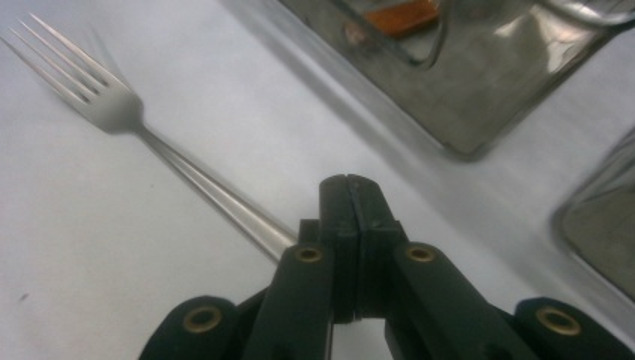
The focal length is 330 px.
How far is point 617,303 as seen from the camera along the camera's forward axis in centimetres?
11.7

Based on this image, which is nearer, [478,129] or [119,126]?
[478,129]

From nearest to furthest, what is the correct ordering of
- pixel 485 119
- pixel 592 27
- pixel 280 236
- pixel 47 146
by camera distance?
pixel 592 27, pixel 485 119, pixel 280 236, pixel 47 146

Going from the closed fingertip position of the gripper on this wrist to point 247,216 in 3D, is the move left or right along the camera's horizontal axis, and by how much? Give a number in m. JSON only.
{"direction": "left", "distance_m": 0.038}

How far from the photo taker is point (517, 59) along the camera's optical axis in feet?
0.275

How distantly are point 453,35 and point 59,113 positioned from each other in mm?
177

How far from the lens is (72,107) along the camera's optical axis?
158mm

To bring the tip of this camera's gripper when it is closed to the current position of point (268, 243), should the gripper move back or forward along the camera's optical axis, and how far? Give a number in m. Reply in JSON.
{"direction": "forward", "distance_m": 0.019}

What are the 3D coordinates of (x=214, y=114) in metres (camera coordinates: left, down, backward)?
(0.048, -0.031, -0.152)

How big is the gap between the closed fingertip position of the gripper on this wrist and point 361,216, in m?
0.030

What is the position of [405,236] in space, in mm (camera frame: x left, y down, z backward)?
(-22, 14, -81)

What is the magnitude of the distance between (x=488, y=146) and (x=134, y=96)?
16.2 cm

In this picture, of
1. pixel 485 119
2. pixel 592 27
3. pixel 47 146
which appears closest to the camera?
pixel 592 27

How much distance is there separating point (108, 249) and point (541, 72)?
0.535 ft

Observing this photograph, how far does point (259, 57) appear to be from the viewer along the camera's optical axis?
16.1 centimetres

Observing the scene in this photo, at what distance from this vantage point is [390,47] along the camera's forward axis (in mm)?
122

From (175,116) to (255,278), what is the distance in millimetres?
85

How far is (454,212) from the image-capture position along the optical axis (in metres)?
0.131

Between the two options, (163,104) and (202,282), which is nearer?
(202,282)

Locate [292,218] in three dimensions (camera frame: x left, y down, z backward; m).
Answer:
(0.010, 0.016, -0.134)

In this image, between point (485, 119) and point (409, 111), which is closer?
point (485, 119)

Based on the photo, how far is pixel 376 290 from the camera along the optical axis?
0.077m

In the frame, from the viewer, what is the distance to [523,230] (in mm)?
127

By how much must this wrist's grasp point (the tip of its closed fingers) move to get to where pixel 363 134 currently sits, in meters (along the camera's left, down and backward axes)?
(-0.012, -0.027, -0.032)

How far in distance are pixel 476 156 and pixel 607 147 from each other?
5.6 cm

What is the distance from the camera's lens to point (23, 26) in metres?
0.177

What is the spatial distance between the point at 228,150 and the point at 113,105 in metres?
0.065
